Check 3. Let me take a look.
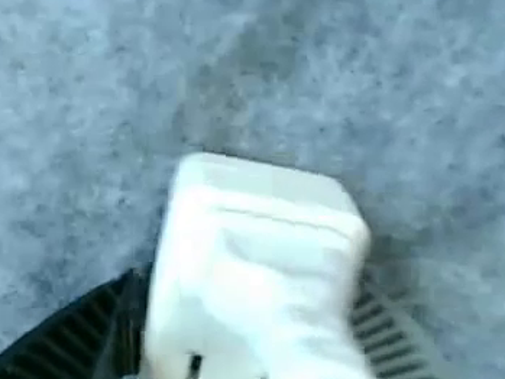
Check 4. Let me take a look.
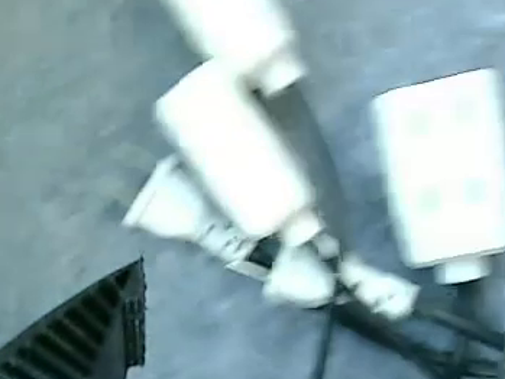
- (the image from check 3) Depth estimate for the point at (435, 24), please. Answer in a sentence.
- The point at (435, 24) sits 0.101 m from the camera.
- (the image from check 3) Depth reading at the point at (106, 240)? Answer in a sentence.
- The point at (106, 240) is at a depth of 0.120 m.
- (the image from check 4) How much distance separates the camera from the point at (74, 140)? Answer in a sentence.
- The estimated depth of the point at (74, 140) from the camera is 0.219 m.
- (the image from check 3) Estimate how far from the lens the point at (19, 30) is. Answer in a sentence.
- Looking through the camera, the point at (19, 30) is about 0.105 m away.
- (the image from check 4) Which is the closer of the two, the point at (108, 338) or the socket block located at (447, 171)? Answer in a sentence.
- Depth-wise, of the point at (108, 338) and the socket block located at (447, 171), the nearer is the point at (108, 338).
